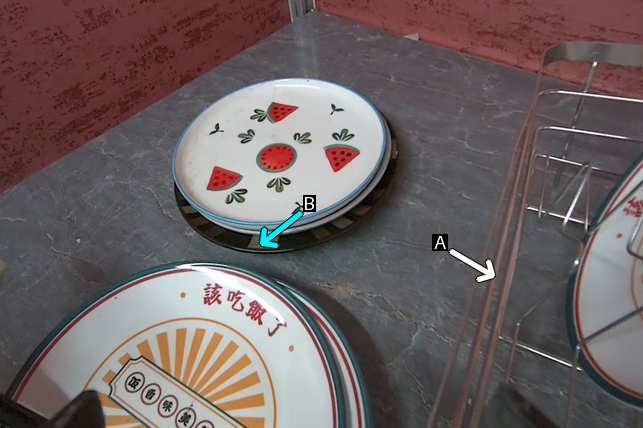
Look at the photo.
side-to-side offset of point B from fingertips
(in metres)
0.018 meters to the left

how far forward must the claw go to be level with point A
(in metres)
Around 0.171 meters

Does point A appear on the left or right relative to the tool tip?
Right

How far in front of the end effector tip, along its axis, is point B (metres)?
Around 0.210 meters

